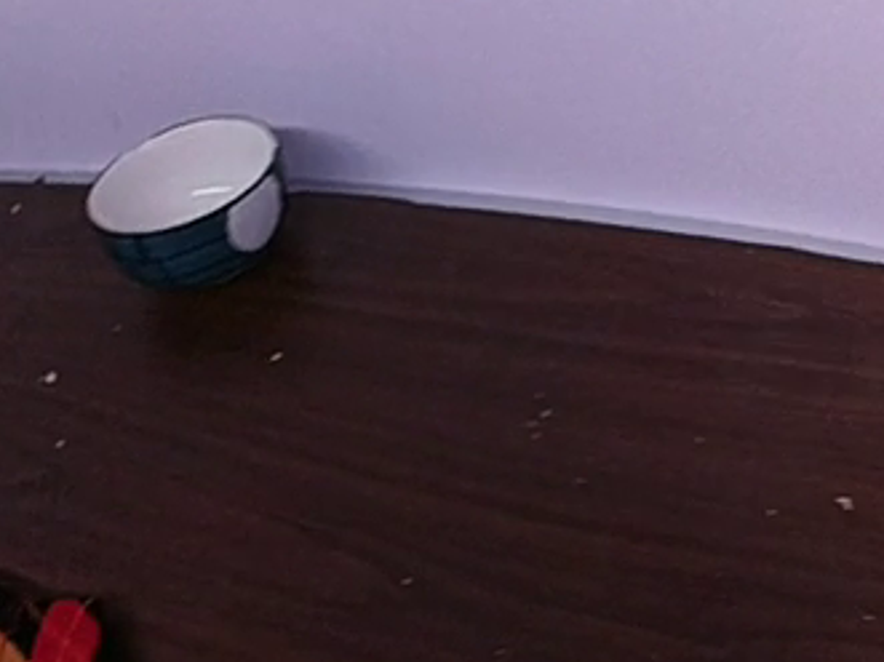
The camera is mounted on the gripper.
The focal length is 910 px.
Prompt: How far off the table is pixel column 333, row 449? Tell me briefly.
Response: Its height is 0.000 metres.

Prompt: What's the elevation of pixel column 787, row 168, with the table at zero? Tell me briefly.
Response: It's 0.036 metres up.

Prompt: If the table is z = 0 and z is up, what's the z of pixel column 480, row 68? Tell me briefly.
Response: Its height is 0.077 metres.

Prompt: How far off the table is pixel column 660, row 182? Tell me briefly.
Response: It's 0.016 metres up.

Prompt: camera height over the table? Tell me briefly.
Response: The camera is at 0.305 metres.

